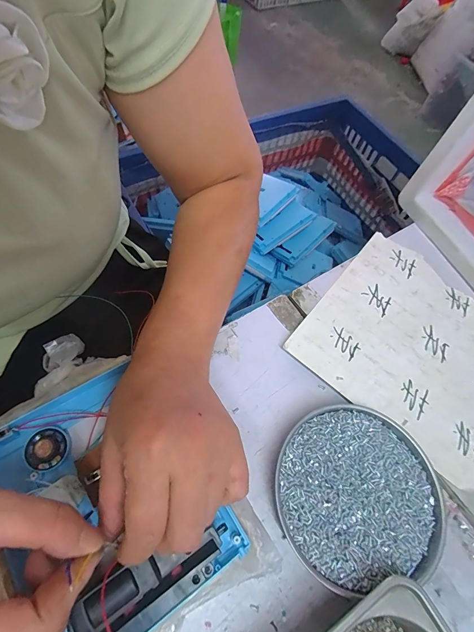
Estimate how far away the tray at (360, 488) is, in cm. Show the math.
Opposite edges: (357, 405), (357, 598)
Real span ≈ 16.2 cm
Span in pixels = 598 - 405 = 193 px
Focal length ≈ 320 px
Distance from the camera = focal length · real span / span in pixels = 320 · 16.2 / 193 = 26.9 cm
